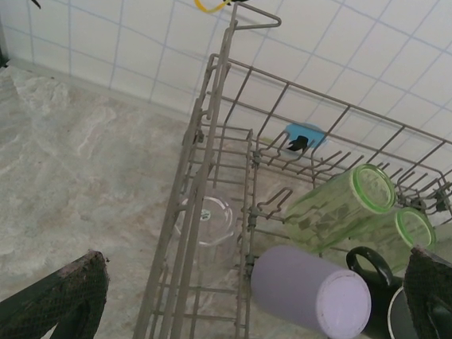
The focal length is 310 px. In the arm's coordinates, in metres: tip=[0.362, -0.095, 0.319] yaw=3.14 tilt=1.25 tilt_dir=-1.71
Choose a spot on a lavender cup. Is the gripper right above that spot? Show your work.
Lavender cup: at (309, 290)
Where the gripper would land: below the picture
Offset right in the picture ≈ 0.122 m
Offset up in the picture ≈ 0.065 m
Picture right, in the arm's axes = (cos(yaw), sin(yaw)) = (cos(3.14), sin(3.14)) = (-1.000, 0.002)
Picture up, in the arm's axes = (-sin(yaw), cos(yaw)) = (-0.002, -1.000)
Move = offset right × picture right + offset up × picture up = 0.122 × (-1.000, 0.002) + 0.065 × (-0.002, -1.000) = (-0.122, -0.065) m
Goal = tip + move = (0.362, -0.095) + (-0.122, -0.065) = (0.240, -0.160) m
Distance to move = √((-0.122)² + (-0.065)²) = 0.138 m
Lined up (within 0.02 m)? 0.138 ≥ 0.02, so no
